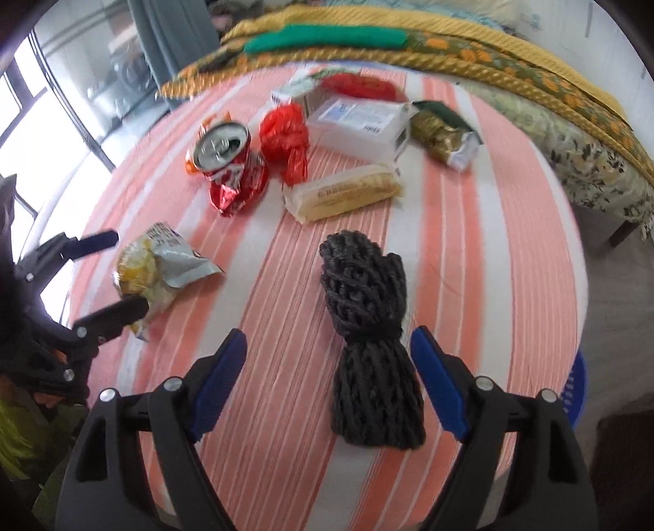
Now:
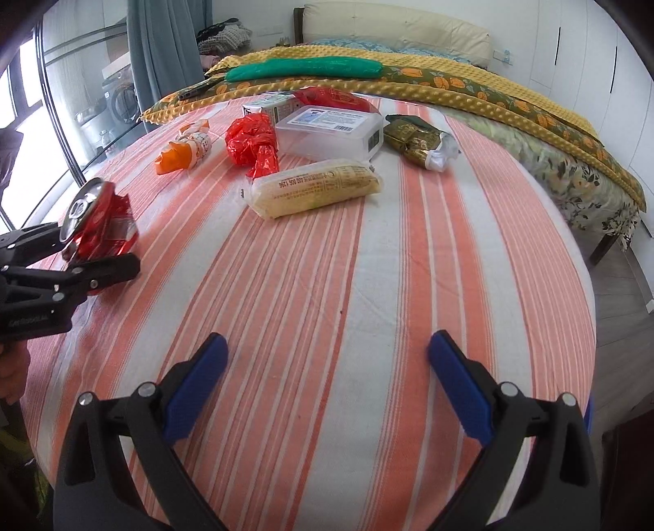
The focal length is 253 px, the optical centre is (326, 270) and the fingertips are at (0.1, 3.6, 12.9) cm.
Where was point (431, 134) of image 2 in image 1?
[455, 133]
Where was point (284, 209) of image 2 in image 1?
[321, 214]
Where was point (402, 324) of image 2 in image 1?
[410, 323]
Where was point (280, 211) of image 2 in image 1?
[318, 216]
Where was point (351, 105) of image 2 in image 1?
[377, 91]
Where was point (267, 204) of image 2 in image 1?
[307, 212]
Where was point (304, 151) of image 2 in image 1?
[334, 144]
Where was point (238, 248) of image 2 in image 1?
[284, 250]
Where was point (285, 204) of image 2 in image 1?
[322, 210]
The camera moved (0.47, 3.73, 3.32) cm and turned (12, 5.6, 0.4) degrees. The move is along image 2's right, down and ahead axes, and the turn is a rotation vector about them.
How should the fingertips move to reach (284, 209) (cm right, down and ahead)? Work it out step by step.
Match in image 1: (321, 214)
Lens distortion: small
Corrected for the turn = (321, 214) rotated by (-12, -5.6, -0.4) degrees = (296, 268)
Shift in y = 268 - 209 = 59 px
Pixels from centre = 268 - 270 = -2 px
Depth = (focal length · move down - pixels from centre · move ahead) / shift = (253 · 3.73 - (-2) · 3.32) / 59 = (943.69 - (-6.64)) / 59 = 950.33 / 59 = 16.1 cm
Right of the camera ≈ -2.8 cm
Down from the camera ≈ -4.0 cm
From the fingertips = (right, down, depth) - fingertips = (-2.8, -4.0, 16.1) - (0.1, 3.6, 12.9) = (-2.9, -7.6, 3.2) cm
Is that point where the fingertips would close? no
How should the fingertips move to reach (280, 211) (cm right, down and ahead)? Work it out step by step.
Match in image 1: (318, 216)
Lens distortion: small
Corrected for the turn = (318, 216) rotated by (-12, -5.6, -0.4) degrees = (293, 270)
Shift in y = 270 - 211 = 59 px
Pixels from centre = 270 - 270 = 0 px
Depth = (focal length · move down - pixels from centre · move ahead) / shift = (253 · 3.73 - 0 · 3.32) / 59 = (943.69 - 0) / 59 = 943.69 / 59 = 16.0 cm
Right of the camera = (x - centre x) · depth / focal length = (280 - 326) · 16.0 / 253 = -2.9 cm
Down from the camera = (y - centre y) · depth / focal length = (211 - 270) · 16.0 / 253 = -3.7 cm
From the fingertips = (right, down, depth) - fingertips = (-2.9, -3.7, 16.0) - (0.1, 3.6, 12.9) = (-3.0, -7.3, 3.1) cm
Is that point where the fingertips would close? no
